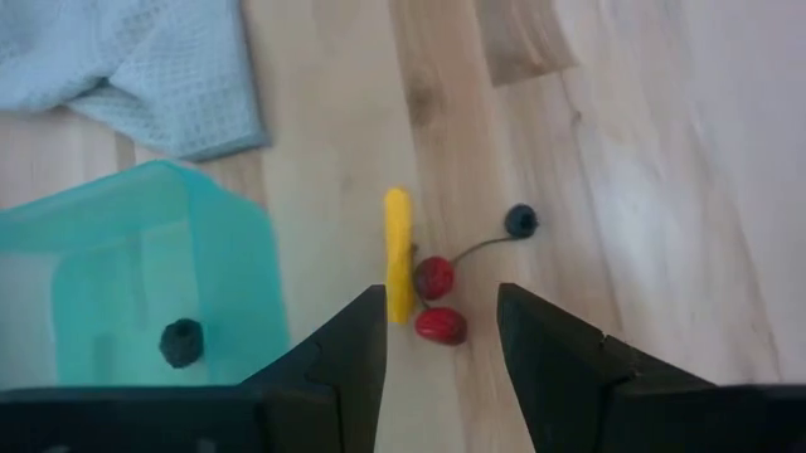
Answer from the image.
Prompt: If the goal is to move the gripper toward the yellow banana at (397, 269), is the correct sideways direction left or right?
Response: left

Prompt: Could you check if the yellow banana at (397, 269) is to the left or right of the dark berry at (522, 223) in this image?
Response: left

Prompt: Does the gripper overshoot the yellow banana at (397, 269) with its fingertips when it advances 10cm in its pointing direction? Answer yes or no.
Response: Yes.

